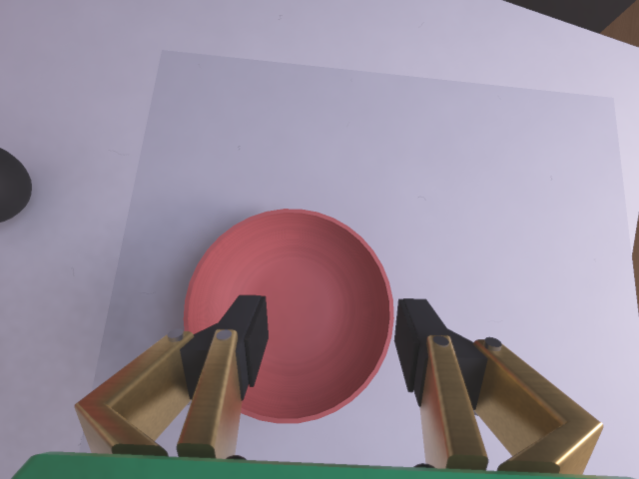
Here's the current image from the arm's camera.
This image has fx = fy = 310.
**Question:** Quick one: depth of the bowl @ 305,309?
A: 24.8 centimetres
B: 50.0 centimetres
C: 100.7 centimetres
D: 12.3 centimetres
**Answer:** A

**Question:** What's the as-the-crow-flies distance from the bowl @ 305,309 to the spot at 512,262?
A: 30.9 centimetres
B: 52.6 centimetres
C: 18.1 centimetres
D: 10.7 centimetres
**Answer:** C

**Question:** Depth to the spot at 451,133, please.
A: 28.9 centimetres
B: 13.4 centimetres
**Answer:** A

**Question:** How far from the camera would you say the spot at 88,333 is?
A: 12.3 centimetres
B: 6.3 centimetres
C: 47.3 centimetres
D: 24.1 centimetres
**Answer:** D

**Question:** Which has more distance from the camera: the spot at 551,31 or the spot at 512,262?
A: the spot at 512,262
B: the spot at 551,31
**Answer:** B

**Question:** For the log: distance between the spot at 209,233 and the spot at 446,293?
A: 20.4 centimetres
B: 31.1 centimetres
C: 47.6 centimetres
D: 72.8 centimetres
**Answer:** A

